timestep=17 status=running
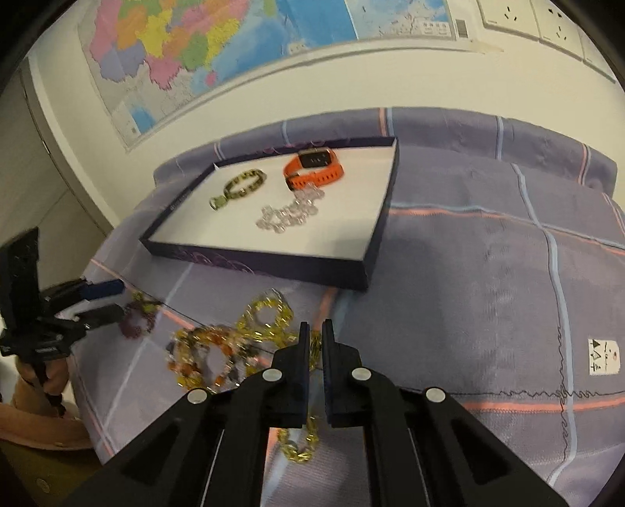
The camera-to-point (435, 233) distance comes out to 168 millimetres.
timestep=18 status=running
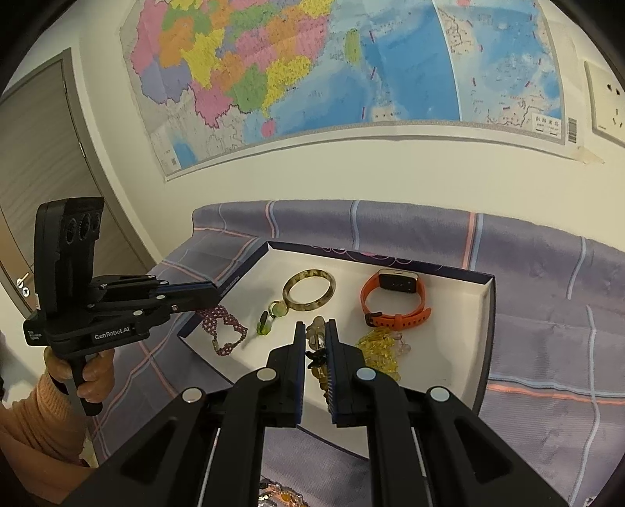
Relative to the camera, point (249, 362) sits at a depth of 230 millimetres.
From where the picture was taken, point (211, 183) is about 508 millimetres away.
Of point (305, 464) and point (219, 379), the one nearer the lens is point (305, 464).
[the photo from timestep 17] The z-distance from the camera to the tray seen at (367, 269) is 145 millimetres.
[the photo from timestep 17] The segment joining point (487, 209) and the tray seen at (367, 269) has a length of 129 millimetres.
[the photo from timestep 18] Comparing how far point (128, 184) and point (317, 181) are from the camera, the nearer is point (317, 181).
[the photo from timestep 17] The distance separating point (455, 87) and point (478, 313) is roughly 300 millimetres.
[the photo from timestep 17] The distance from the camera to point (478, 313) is 119 millimetres.
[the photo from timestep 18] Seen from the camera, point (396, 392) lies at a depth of 69 millimetres.
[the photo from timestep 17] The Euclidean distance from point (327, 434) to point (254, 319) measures 93 millimetres.
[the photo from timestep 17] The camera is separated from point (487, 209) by 162 millimetres.
